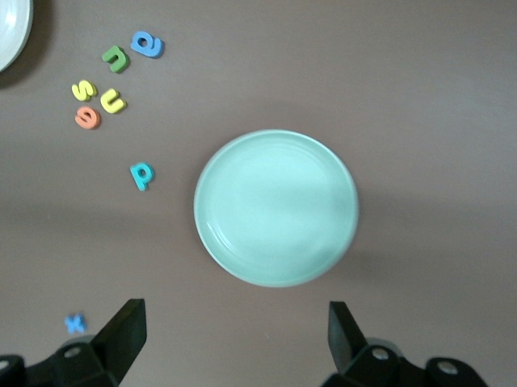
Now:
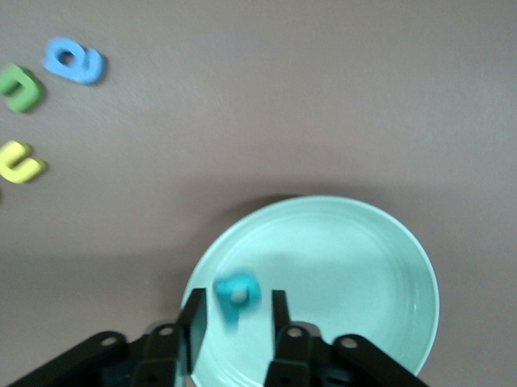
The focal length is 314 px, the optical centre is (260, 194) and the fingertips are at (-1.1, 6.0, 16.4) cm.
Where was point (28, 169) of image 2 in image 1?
[117, 105]
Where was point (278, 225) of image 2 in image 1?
[259, 150]
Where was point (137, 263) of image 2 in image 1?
[173, 167]
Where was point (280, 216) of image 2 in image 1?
[261, 144]
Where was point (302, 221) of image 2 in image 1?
[274, 149]
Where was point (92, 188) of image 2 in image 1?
[151, 119]
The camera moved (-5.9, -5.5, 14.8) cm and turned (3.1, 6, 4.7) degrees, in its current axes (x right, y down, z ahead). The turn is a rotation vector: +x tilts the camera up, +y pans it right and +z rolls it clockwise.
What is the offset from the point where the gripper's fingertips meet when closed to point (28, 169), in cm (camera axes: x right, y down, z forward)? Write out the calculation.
Same point in image 1: (117, 105)
Lens distortion: small
Without the rotation = (117, 105) rotated by (-3.1, -6, -4.7) degrees = (71, 132)
Parallax in x = 71 - 28 = 43 px
Pixels from centre = 71 - 260 = -189 px
Depth = (focal length · move right - pixels from centre · move ahead) / parallax = (314 · (-5.9) - (-189) · 14.8) / 43 = (-1852.6 - (-2797.2)) / 43 = 944.6 / 43 = 22.0 cm
Right of the camera ≈ -16.5 cm
Down from the camera ≈ -1.8 cm
Offset = (right, down, depth) - fingertips = (-16.5, -1.8, 22.0) - (-1.1, 6.0, 16.4) = (-15.4, -7.8, 5.6) cm
Is that point where the fingertips would close? no
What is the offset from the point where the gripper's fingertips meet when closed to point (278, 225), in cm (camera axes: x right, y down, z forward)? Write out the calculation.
Same point in image 1: (259, 150)
Lens distortion: small
Without the rotation = (259, 150) rotated by (-3.1, -6, -4.7) degrees = (223, 169)
Parallax in y = 169 - 225 = -56 px
Pixels from centre = 169 - 194 = -25 px
Depth = (focal length · move down - pixels from centre · move ahead) / parallax = (314 · (-5.5) - (-25) · 14.8) / (-56) = (-1727 - (-370)) / (-56) = -1357 / (-56) = 24.2 cm
Right of the camera = (x - centre x) · depth / focal length = (278 - 260) · 24.2 / 314 = 1.4 cm
Down from the camera = (y - centre y) · depth / focal length = (225 - 194) · 24.2 / 314 = 2.4 cm
Offset = (right, down, depth) - fingertips = (1.4, 2.4, 24.2) - (-1.1, 6.0, 16.4) = (2.5, -3.6, 7.8) cm
Is that point where the fingertips would close? no
